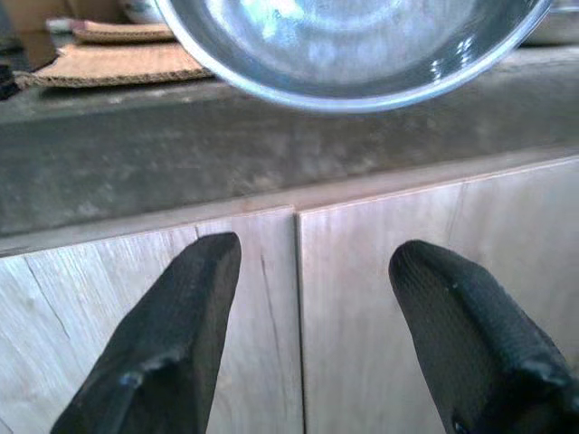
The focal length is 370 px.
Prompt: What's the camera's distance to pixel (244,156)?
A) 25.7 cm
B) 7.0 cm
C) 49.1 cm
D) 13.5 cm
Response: A) 25.7 cm

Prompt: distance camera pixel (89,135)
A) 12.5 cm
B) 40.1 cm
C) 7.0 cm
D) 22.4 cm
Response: D) 22.4 cm

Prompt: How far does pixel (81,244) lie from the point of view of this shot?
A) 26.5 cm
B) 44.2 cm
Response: A) 26.5 cm

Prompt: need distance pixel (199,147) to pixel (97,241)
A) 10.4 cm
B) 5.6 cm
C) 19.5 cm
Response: A) 10.4 cm

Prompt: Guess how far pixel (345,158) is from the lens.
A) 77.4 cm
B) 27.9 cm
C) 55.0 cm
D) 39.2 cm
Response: B) 27.9 cm

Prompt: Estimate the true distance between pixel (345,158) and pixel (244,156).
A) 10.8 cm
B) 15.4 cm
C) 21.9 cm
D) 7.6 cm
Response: D) 7.6 cm

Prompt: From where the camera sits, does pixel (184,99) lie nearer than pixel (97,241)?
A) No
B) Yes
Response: B) Yes

